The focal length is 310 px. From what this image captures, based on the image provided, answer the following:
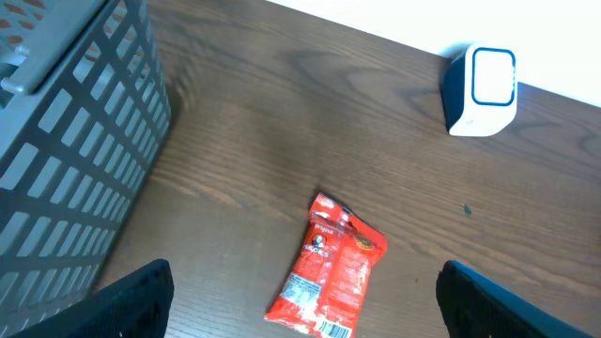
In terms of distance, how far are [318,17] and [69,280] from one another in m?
0.505

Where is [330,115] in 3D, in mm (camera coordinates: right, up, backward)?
(42, 83, -474)

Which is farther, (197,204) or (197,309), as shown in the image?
(197,204)

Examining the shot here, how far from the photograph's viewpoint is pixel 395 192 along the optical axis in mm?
453

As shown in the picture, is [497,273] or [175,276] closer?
[175,276]

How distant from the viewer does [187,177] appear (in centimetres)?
41.2

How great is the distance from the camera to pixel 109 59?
20.9 centimetres

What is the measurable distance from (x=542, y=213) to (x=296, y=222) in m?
0.397

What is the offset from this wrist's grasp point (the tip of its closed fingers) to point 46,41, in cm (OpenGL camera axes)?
(-12.8, 9.8, -5.6)

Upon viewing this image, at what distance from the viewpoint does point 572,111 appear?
555 millimetres

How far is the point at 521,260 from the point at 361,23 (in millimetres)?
454

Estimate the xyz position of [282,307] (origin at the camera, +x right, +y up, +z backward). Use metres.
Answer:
(-0.025, -0.165, -0.364)

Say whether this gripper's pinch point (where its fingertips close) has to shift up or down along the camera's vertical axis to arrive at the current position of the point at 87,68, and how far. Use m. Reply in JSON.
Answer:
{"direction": "up", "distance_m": 0.098}

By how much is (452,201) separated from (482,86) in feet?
0.574

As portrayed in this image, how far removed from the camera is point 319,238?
1.254ft

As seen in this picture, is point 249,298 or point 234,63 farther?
point 234,63

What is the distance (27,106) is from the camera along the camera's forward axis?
0.484 feet

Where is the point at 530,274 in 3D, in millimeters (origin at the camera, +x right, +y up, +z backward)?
(337, -157, -448)

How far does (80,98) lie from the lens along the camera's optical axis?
0.618 feet

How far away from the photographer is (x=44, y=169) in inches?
7.02

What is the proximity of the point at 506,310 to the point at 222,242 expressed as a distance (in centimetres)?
36.9

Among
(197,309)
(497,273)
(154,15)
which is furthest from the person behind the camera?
(154,15)

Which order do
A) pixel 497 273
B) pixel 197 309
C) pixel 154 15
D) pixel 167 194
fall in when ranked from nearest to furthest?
pixel 197 309
pixel 167 194
pixel 497 273
pixel 154 15

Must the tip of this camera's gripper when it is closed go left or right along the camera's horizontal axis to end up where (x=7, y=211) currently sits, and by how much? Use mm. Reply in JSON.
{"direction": "left", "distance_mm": 157}

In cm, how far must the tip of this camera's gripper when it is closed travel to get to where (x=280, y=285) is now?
31.9

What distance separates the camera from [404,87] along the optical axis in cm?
51.2

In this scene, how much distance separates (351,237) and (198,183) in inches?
8.48
